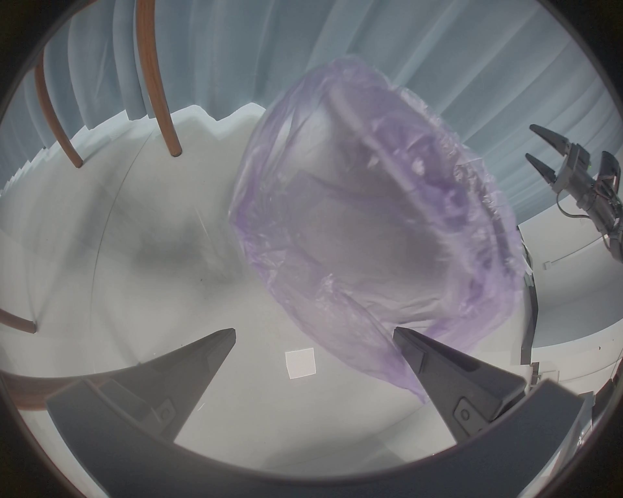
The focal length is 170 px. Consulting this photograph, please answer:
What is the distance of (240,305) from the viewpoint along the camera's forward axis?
234 mm

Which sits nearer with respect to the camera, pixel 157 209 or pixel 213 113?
pixel 157 209

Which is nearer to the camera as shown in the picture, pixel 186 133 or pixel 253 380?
pixel 253 380

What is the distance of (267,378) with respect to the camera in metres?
0.205

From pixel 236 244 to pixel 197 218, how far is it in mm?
88

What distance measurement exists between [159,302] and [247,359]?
159mm

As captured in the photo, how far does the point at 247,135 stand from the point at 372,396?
631 mm

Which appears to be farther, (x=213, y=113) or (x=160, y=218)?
(x=213, y=113)

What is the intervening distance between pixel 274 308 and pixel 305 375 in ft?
0.383

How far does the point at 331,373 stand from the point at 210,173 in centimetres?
43.2

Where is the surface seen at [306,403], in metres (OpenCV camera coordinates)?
(-0.007, 0.239, 0.204)

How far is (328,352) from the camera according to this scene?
0.246m

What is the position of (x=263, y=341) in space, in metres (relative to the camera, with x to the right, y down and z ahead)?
(-0.071, 0.135, 0.225)

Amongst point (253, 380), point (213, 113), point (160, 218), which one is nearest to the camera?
point (253, 380)

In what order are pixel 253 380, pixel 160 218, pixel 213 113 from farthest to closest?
pixel 213 113 → pixel 160 218 → pixel 253 380

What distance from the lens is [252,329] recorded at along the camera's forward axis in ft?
0.744

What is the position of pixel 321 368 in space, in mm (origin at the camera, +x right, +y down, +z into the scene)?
(16, 188, 233)

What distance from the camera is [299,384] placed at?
21.4 cm

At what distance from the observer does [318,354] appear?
241mm

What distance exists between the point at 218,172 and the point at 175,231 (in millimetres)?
148

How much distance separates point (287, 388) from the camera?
0.680 feet

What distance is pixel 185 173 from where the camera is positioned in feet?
0.904

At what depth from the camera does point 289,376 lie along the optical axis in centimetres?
21.5
